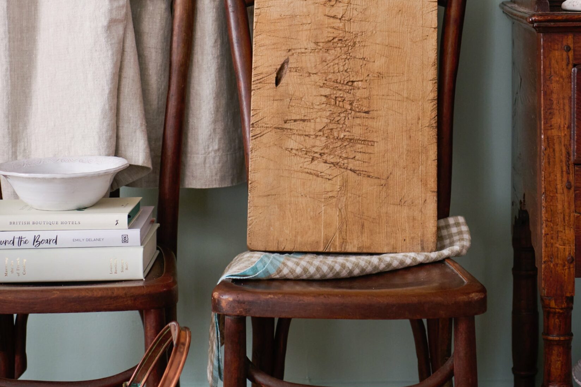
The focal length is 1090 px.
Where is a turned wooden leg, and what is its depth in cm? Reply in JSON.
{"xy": [525, 317], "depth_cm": 181.7}
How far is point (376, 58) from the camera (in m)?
1.63
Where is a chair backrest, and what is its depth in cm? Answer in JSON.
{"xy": [175, 93], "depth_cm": 173.3}
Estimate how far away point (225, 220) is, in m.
1.90
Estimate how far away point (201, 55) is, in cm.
177.8
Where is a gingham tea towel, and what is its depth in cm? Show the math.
Pixel: (330, 270)
Endpoints: (212, 317), (467, 227)
Size in pixels = sqrt((467 - 212)^2 + (317 - 227)^2) = 270 px
True size: about 38.5 cm
Depth = focal length * true size / size in pixels = 1090 * 38.5 / 270 = 155.4 cm
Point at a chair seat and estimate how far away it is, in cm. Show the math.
Pixel: (358, 294)
Endpoints: (211, 300), (485, 292)
Size in pixels = sqrt((485 - 211)^2 + (300 - 292)^2) = 274 px
True size: about 36.8 cm
Depth = focal length * true size / size in pixels = 1090 * 36.8 / 274 = 146.4 cm
